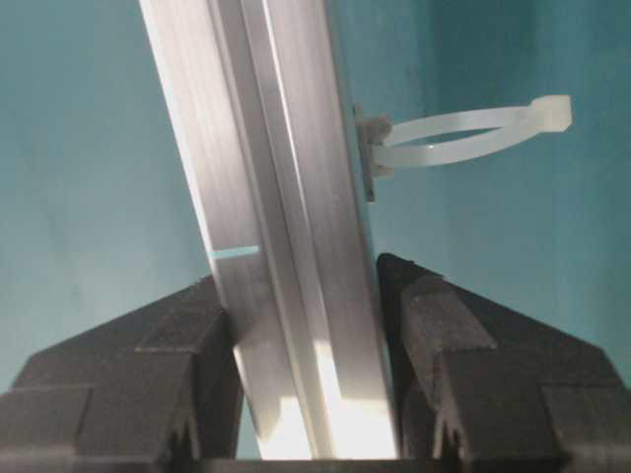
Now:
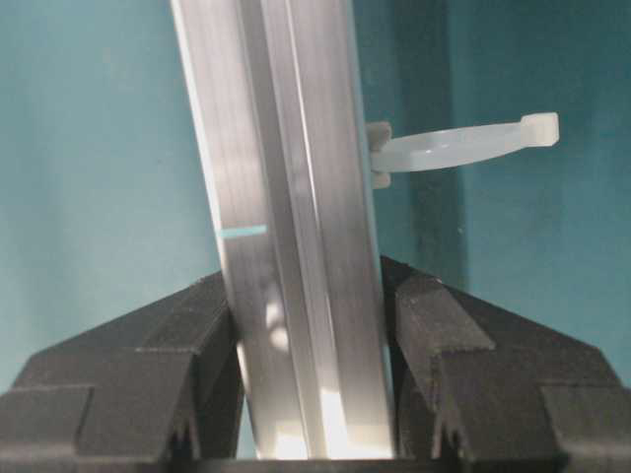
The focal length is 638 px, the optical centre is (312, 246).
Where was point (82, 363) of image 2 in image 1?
on the gripper
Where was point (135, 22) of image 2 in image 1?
out of view
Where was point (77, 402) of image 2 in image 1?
on the gripper
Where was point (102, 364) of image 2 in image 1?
on the gripper
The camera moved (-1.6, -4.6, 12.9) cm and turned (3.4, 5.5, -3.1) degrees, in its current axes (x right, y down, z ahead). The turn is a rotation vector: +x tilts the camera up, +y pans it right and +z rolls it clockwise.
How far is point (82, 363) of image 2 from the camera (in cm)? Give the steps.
Match in image 1: it moves with the camera, so can't triangulate
Depth: about 8.4 cm
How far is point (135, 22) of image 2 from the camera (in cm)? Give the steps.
Match in image 1: out of view, so can't triangulate
Depth: about 16.1 cm
